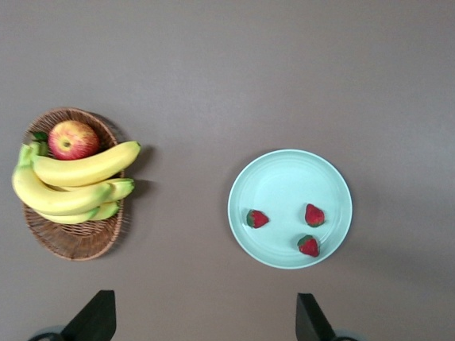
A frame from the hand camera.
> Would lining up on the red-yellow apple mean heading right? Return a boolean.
False
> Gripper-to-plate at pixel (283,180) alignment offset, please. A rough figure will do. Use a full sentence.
To center the plate at pixel (283,180) on the tool axis, the gripper moves 11 centimetres to the right and 5 centimetres up.
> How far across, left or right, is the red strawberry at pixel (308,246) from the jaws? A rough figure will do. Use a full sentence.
The lateral offset of the red strawberry at pixel (308,246) from the gripper fingertips is 14 centimetres to the right.
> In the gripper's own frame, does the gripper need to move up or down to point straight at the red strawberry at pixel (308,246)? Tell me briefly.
You'd move down.
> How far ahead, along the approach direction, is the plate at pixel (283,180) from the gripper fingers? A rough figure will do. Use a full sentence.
Depth-wise, along the approach, the plate at pixel (283,180) lies in front of the fingers by 36 centimetres.
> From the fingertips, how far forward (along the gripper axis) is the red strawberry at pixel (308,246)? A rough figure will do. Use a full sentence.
To be level with the red strawberry at pixel (308,246), the gripper must still advance 33 centimetres.
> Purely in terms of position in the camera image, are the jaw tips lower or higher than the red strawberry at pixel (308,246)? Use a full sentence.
The jaw tips are lower in the camera image.
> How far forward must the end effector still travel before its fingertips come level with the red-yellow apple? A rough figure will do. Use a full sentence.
Along where the gripper points, the separation between its tips and the red-yellow apple is 34 centimetres.
